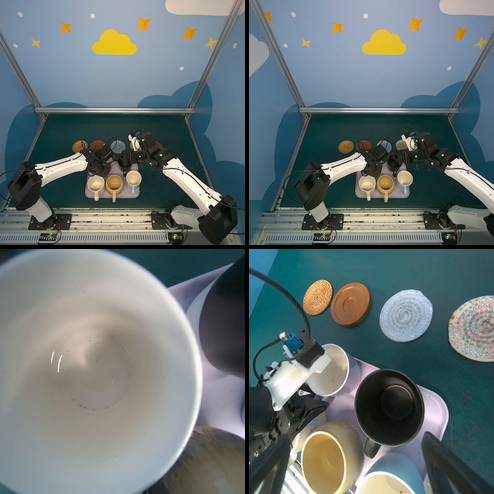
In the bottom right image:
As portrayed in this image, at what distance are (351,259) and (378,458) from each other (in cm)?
46.4

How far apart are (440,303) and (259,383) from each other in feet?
1.09

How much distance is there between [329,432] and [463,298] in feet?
1.06

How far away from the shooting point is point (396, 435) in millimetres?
212

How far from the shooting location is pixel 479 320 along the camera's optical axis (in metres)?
0.26

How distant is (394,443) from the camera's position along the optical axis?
7.31 inches

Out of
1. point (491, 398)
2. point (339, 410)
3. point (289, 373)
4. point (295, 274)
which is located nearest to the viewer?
point (289, 373)

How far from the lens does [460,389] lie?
0.26 metres

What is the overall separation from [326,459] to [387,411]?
0.14m

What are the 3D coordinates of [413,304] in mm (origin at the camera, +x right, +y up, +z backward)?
(84, 131, -296)

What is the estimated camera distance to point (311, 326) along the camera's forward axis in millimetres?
379

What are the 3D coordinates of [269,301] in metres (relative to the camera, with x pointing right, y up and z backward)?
(-0.386, 0.246, -0.462)

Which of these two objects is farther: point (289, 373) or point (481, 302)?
point (481, 302)

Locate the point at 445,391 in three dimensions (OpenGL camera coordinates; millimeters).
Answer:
(125, -31, -265)

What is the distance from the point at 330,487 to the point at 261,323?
1.755ft

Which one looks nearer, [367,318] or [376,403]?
[376,403]

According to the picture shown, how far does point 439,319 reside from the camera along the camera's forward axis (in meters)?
0.28

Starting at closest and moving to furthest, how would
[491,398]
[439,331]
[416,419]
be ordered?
[416,419]
[491,398]
[439,331]

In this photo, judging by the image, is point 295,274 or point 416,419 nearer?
point 416,419

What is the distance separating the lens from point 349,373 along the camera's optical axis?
0.821 ft

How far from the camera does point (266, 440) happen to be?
17.0 centimetres

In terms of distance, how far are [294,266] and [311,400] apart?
0.49 meters

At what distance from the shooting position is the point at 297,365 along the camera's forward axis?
0.538 feet
